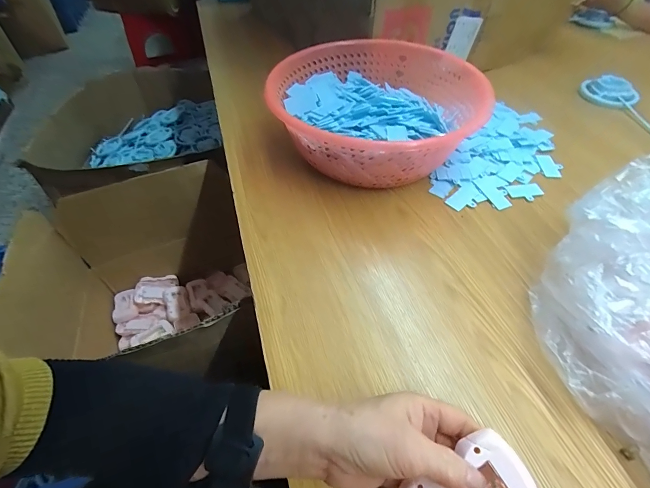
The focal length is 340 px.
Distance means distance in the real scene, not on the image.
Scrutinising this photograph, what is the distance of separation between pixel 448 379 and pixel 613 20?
4.303 ft

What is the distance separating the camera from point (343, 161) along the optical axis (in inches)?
17.93

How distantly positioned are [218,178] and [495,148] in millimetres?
529

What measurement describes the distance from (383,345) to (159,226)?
0.655 meters

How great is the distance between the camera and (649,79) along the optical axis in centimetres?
108.2

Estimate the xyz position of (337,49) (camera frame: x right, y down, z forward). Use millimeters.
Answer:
(22, -355, 618)

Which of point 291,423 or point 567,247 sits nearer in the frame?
point 291,423

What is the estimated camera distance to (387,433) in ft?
0.728

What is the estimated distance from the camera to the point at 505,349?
0.355m

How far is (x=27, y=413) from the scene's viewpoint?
0.230m

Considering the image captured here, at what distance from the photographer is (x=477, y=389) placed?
33.2cm

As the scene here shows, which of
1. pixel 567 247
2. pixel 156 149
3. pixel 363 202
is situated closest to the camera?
pixel 567 247

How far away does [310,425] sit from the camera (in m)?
0.231

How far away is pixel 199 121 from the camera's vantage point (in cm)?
130.3

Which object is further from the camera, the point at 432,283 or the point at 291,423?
the point at 432,283

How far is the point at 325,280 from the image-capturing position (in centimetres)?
40.8

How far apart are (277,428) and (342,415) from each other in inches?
1.79

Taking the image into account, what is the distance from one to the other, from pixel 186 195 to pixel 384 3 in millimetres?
533

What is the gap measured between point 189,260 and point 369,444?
0.732 metres

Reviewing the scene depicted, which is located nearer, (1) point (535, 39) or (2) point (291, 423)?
(2) point (291, 423)

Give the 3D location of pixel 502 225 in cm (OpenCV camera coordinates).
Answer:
(24.9, -2.5, 47.5)

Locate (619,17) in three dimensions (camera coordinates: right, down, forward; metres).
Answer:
(0.873, -0.672, 1.004)

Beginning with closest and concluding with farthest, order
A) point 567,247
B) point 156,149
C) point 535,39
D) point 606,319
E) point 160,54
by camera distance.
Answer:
point 606,319
point 567,247
point 535,39
point 156,149
point 160,54
